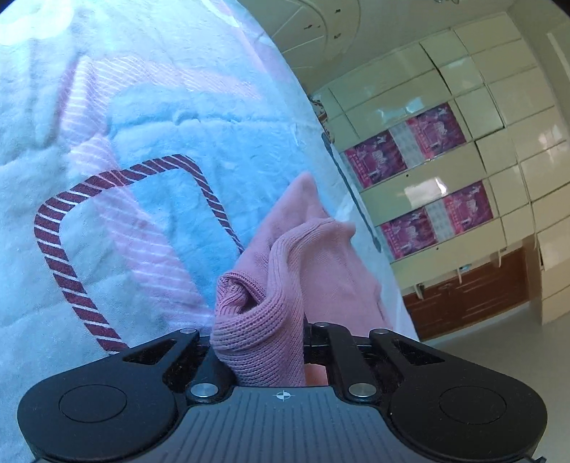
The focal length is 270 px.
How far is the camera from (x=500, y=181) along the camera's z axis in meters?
1.822

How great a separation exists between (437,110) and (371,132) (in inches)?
24.71

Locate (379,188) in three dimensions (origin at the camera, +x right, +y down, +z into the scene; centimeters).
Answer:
(82.7, -38.2, 225.7)

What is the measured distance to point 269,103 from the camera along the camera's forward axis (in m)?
0.246

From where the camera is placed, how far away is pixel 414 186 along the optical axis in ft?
7.058

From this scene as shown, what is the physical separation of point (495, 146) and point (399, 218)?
45.70 inches

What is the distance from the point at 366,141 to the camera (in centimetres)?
215.5

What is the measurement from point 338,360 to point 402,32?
220.2cm

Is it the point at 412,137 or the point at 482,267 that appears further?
the point at 482,267

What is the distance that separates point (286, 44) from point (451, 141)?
1.636 meters

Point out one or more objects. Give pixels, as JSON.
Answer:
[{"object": "pale blue quilt", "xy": [103, 232]}]

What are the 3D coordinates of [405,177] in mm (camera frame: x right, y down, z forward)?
(1040, -478, 2152)

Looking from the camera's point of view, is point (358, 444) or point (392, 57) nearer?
point (358, 444)

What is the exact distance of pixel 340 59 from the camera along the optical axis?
62.30 inches

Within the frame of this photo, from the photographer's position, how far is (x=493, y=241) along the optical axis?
202.2cm

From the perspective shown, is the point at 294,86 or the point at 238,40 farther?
the point at 294,86

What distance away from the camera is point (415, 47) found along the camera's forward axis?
1.688 metres

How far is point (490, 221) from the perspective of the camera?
197.8cm
